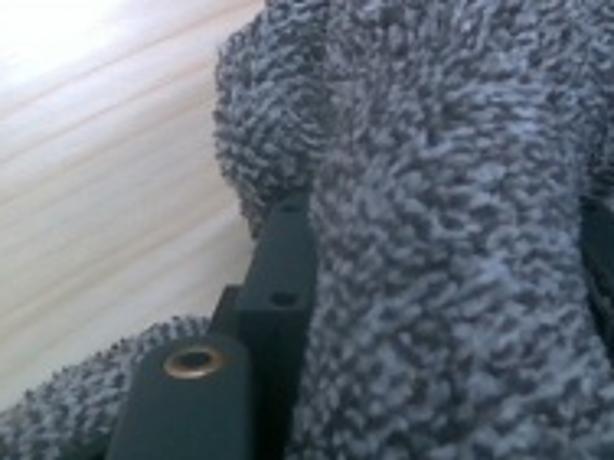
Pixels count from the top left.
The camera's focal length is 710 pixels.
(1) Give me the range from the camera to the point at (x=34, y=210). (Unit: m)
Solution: 0.158 meters
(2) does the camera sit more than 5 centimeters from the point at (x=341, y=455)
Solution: yes
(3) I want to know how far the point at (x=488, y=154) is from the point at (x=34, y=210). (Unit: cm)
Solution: 11.5 centimeters
